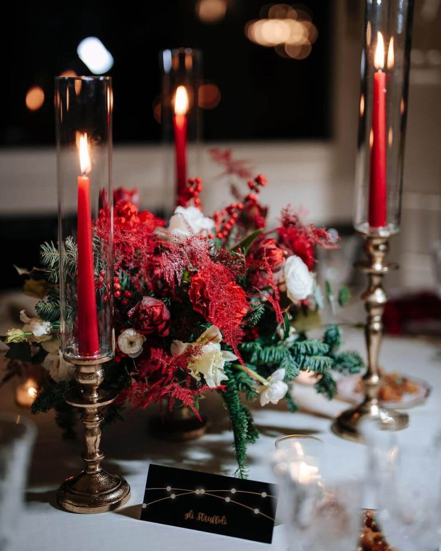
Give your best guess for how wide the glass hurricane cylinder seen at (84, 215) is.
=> 1.6 inches
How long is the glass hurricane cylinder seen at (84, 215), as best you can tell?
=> 9.1 inches
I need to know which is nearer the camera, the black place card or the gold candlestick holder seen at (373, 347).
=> the black place card
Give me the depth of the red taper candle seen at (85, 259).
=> 34.1 inches
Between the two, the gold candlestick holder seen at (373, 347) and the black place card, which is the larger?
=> the gold candlestick holder
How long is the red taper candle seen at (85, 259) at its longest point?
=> 7.1 inches
